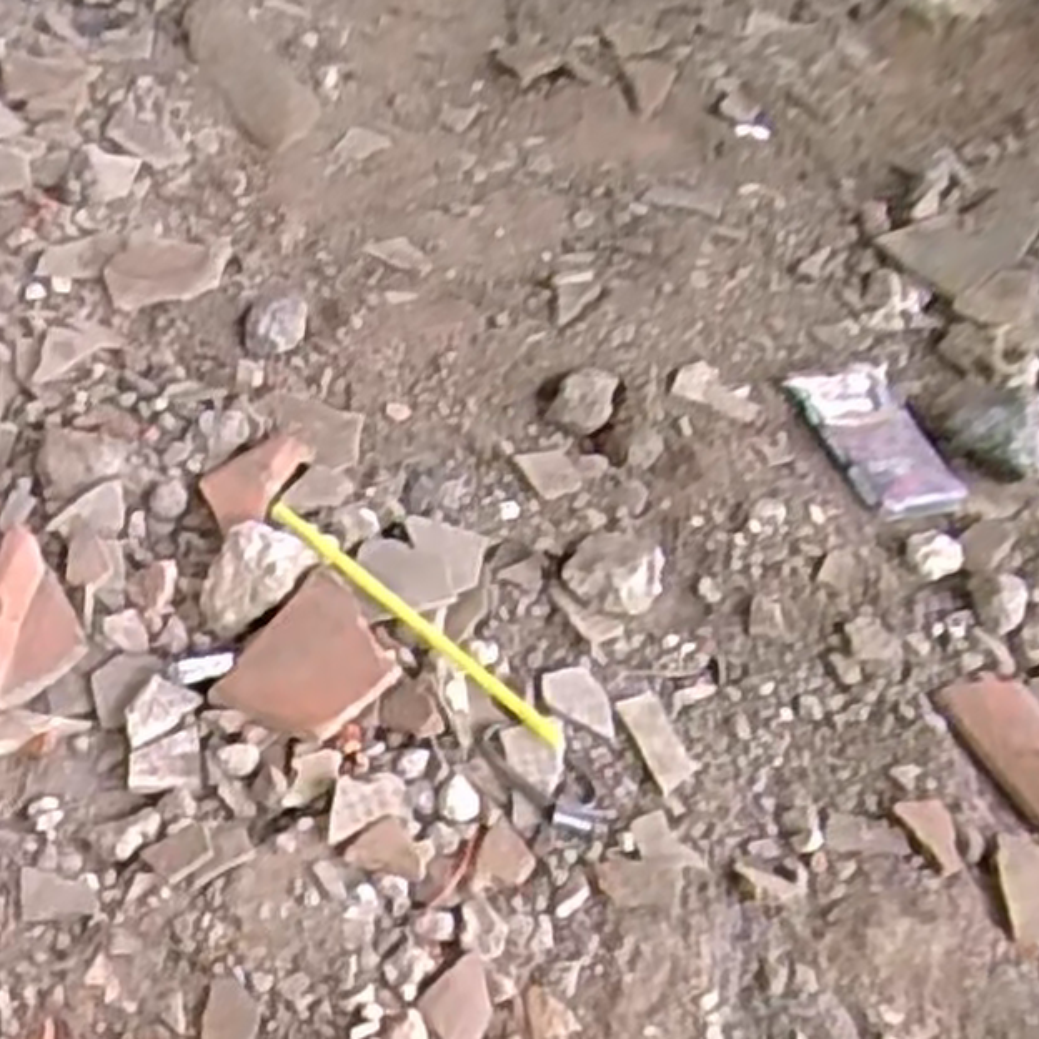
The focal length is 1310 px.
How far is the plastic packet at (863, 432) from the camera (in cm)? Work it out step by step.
Edges: (782, 381), (961, 506)
Actual span ≈ 13.0 cm
Apparent span = √((961 - 782)² + (506 - 381)²) = 218 px
Distance from the camera = focal length × actual span / apparent span = 1310 × 13.0 / 218 = 78.1 cm
